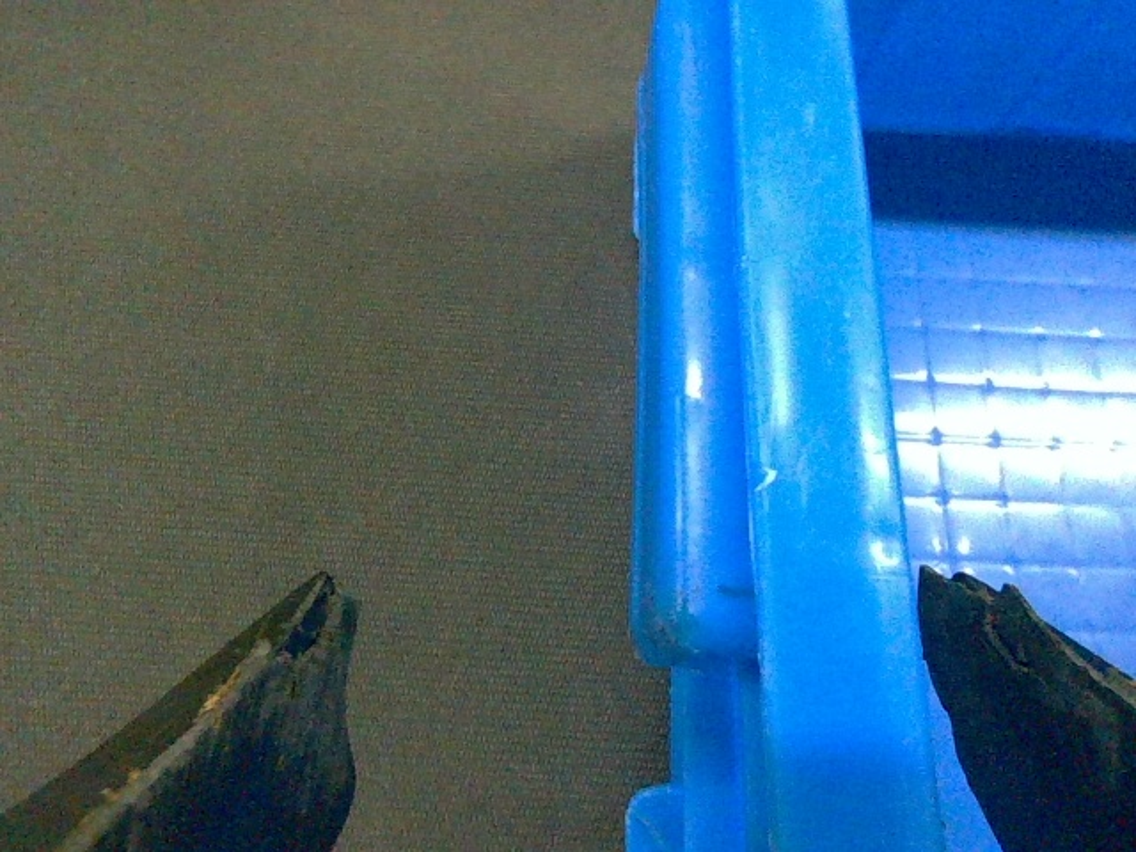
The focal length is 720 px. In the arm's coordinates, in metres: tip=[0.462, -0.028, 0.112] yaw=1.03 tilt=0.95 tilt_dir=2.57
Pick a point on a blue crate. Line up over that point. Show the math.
Blue crate: pixel (803, 478)
Going straight down, the gripper lands at: (645, 606)
Error right in the image ≈ 0.012 m
Error up in the image ≈ 0.005 m
Image right, in the arm's axes = (cos(yaw), sin(yaw)) = (cos(1.03), sin(1.03)) = (0.515, 0.857)
Image up, in the arm's axes = (-sin(yaw), cos(yaw)) = (-0.857, 0.515)
Move = error right × image right + error up × image up = 0.012 × (0.515, 0.857) + 0.005 × (-0.857, 0.515) = (0.002, 0.013) m
Goal = tip + move = (0.462, -0.028) + (0.002, 0.013) = (0.464, -0.015) m
Distance to move = √(0.002² + 0.013²) = 0.013 m
Already lined up (within 0.02 m)? 0.013 < 0.02, so yes
